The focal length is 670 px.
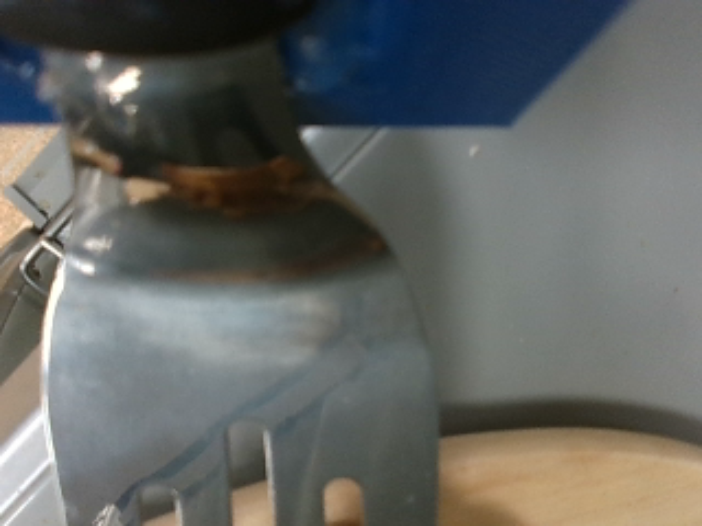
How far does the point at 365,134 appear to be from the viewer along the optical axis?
0.118 meters

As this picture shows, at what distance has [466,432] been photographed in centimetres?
13.7

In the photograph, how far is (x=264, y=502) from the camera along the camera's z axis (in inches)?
4.62

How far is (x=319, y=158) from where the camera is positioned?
11.8cm

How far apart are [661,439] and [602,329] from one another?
2.3 cm

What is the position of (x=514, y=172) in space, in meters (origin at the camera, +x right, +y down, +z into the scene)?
(0.028, -0.016, 0.122)

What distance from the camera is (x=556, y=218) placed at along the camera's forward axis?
12.6cm

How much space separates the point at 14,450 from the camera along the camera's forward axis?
12.7cm

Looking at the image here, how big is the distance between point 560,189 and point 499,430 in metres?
0.051

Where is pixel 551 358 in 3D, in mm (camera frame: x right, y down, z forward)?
(38, 20, 134)

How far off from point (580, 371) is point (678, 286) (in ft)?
0.083

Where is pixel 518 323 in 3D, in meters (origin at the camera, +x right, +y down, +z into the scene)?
(0.031, 0.012, 0.131)

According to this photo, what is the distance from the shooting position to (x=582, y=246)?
0.128 m

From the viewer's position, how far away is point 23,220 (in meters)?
0.291

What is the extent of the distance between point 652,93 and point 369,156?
52mm

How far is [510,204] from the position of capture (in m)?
0.124

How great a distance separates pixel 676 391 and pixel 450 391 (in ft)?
0.157
